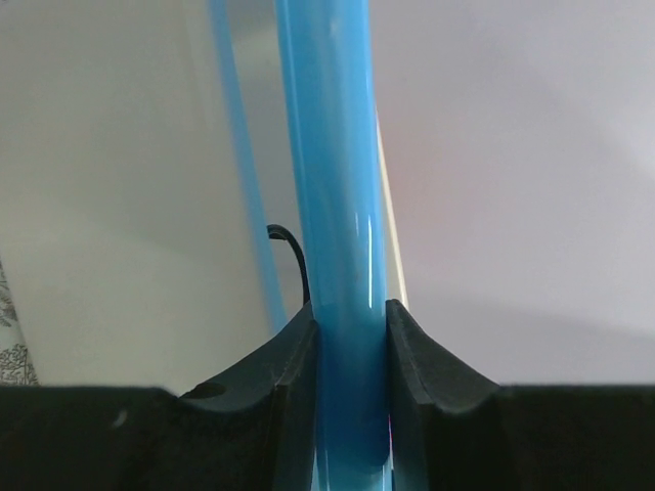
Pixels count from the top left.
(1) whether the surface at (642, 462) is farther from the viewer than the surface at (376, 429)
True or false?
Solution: false
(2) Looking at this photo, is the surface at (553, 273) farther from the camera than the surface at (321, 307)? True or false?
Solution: true
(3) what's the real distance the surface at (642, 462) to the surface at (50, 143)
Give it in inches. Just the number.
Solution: 13.4
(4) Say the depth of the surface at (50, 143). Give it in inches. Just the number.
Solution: 11.6
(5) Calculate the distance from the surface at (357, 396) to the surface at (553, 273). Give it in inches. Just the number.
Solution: 29.9
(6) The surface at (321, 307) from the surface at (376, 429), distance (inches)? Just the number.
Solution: 1.4
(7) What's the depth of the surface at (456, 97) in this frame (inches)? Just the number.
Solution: 23.1
